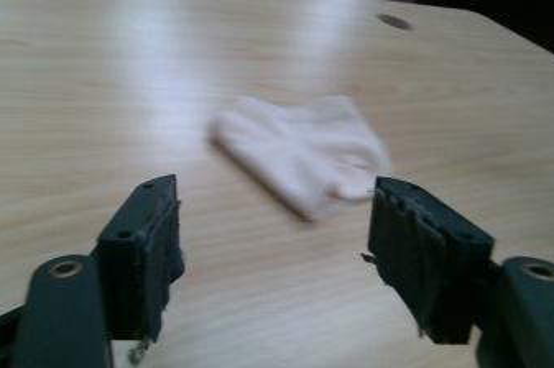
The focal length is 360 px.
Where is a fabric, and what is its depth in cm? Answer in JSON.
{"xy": [308, 148], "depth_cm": 20.9}
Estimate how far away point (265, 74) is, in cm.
28.4
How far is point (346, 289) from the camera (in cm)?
15.9
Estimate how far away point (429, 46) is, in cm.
42.6
